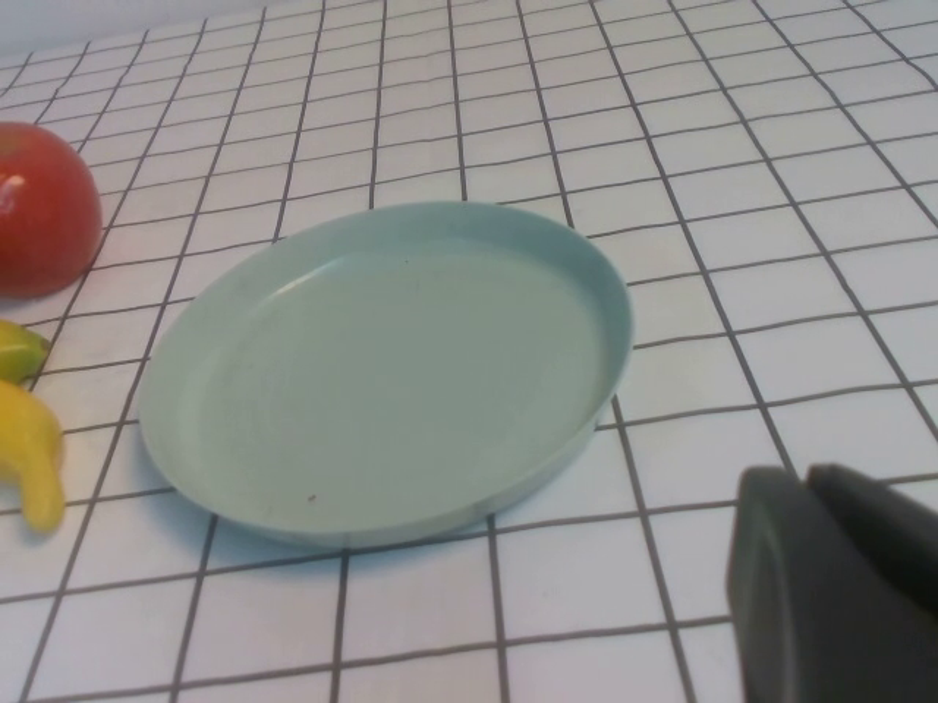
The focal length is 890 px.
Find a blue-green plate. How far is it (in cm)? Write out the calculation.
Pixel: (383, 368)
Edge pixels: (142, 434), (633, 318)
Apparent span = √((633 - 142)² + (434 - 318)²) = 505 px
Physical span ≈ 19.7 cm
Depth = focal length × physical span / apparent span = 890 × 19.7 / 505 = 34.7 cm
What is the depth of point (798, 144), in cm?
46.8
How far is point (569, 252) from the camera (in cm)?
39.6
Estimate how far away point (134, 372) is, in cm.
40.2
